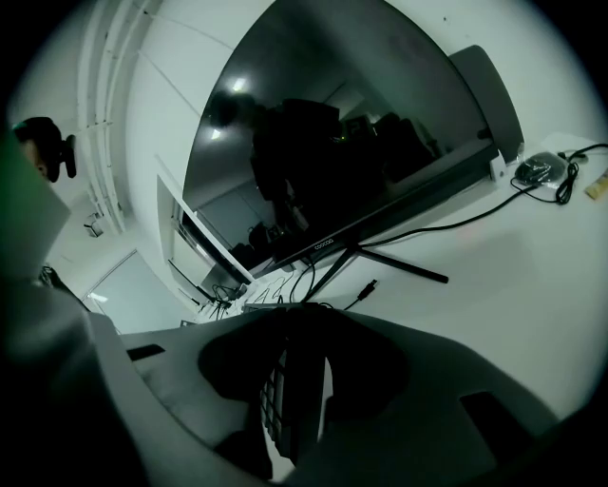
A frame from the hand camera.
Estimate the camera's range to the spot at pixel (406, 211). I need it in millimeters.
Roughly 271 mm from the viewpoint.
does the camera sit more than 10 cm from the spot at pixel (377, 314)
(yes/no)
Yes.
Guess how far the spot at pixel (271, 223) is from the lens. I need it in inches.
Maybe 11.4 in.
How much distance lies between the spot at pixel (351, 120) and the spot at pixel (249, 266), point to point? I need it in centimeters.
My estimate is 43.6 cm.
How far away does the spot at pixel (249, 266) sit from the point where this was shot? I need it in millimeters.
Roughly 431 mm from the viewpoint.
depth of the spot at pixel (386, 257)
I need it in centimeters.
I'd estimate 24.8 cm.
